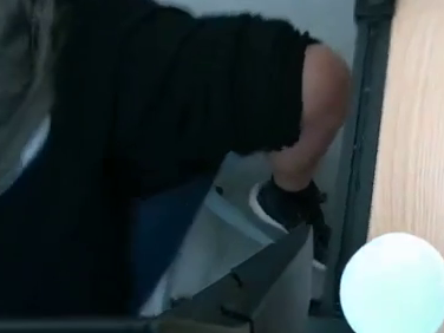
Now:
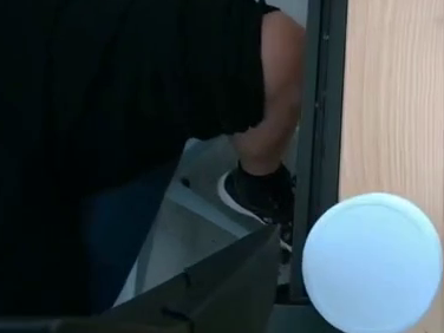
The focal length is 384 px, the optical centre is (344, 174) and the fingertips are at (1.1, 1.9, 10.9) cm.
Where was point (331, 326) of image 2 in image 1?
out of view
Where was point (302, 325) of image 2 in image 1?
out of view
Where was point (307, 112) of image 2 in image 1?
[346, 152]
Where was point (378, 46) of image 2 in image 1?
[411, 101]
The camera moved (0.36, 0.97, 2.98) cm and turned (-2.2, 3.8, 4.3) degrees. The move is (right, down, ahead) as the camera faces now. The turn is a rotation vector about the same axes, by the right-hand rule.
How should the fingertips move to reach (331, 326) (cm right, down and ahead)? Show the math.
Match in image 1: out of view, so can't triangulate
Estimated depth ≈ 15.2 cm
Right of the camera = (x - centre x) · depth / focal length = (331 - 344) · 15.2 / 384 = -0.5 cm
Down from the camera = (y - centre y) · depth / focal length = (326 - 174) · 15.2 / 384 = 6.0 cm
From the fingertips = (right, down, depth) - fingertips = (-0.5, 6.0, 15.2) - (1.1, 1.9, 10.9) = (-1.6, 4.1, 4.3) cm
Between the fingers? no
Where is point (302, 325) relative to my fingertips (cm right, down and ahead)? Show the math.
Match in image 1: out of view, so can't triangulate
Estimated depth ≈ 15.4 cm
Right of the camera = (x - centre x) · depth / focal length = (302 - 344) · 15.4 / 384 = -1.7 cm
Down from the camera = (y - centre y) · depth / focal length = (325 - 174) · 15.4 / 384 = 6.1 cm
From the fingertips = (right, down, depth) - fingertips = (-1.7, 6.1, 15.4) - (1.1, 1.9, 10.9) = (-2.8, 4.2, 4.5) cm
Between the fingers? no
